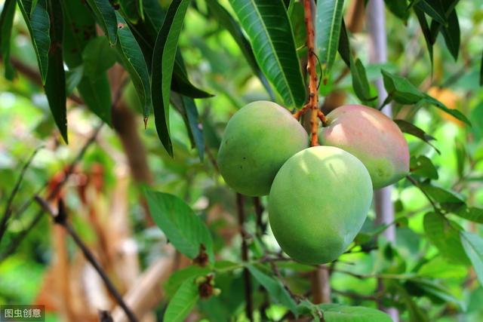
Q1. From the camera, how far is the mango leaf at column 133, row 64?
A: 191.9cm
B: 88.8cm
C: 41.1cm
D: 414.6cm
A1. B

